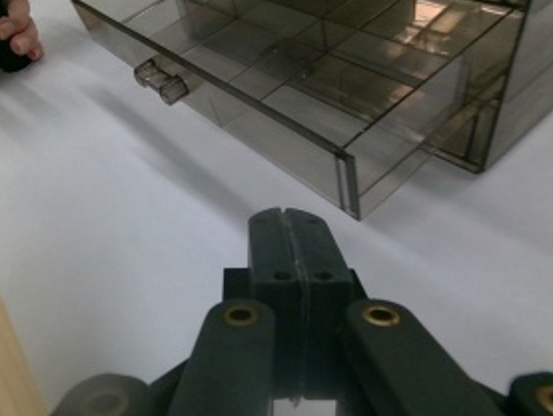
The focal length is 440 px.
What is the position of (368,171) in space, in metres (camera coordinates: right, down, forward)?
(0.028, -0.011, 0.138)

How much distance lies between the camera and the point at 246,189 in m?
0.211

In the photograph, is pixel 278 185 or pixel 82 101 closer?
pixel 278 185

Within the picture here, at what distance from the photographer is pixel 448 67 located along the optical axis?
0.144 m

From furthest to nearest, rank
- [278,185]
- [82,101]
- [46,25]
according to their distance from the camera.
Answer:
[46,25] > [82,101] > [278,185]

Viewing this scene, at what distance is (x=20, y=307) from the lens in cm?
18.4

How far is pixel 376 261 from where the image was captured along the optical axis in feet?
0.569

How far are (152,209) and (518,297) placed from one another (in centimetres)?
15.9

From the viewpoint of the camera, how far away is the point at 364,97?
0.237 m

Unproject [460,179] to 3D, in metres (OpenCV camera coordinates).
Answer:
(0.079, -0.012, 0.195)

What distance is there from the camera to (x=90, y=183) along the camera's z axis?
233 millimetres

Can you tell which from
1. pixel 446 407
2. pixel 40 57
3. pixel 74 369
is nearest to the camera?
pixel 446 407

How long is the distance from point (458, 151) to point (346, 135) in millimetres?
54

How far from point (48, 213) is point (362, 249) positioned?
0.532 feet

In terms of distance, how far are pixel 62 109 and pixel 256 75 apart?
0.137m

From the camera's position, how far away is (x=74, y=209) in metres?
0.221

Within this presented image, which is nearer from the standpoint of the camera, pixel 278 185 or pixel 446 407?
pixel 446 407

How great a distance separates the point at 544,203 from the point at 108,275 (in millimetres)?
184

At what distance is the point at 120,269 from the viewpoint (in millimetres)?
190

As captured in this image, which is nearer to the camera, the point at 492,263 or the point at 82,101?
the point at 492,263

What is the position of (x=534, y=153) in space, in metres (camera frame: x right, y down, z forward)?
(0.112, -0.024, 0.198)

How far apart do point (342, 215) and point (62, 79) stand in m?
0.253

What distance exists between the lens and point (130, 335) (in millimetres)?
167
